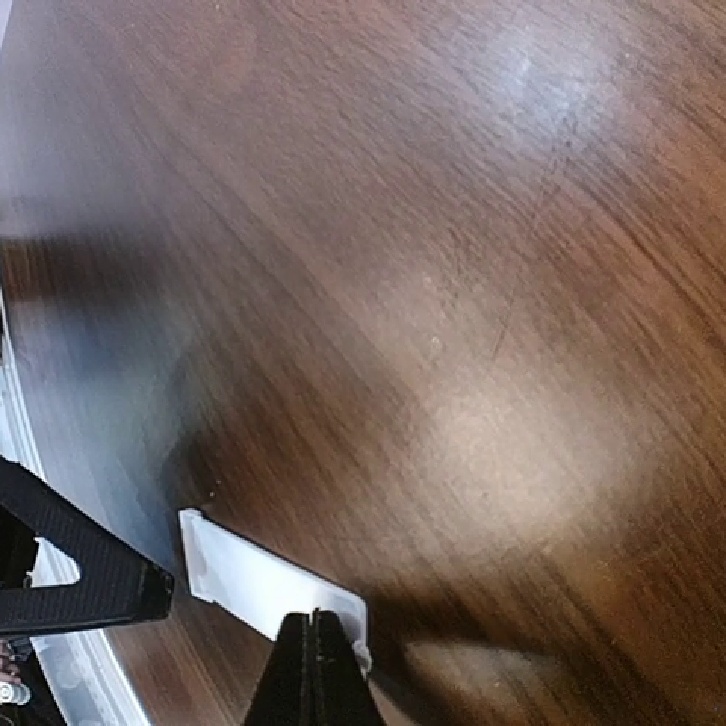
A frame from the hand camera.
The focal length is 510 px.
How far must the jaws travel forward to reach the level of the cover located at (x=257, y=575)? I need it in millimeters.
approximately 18 millimeters
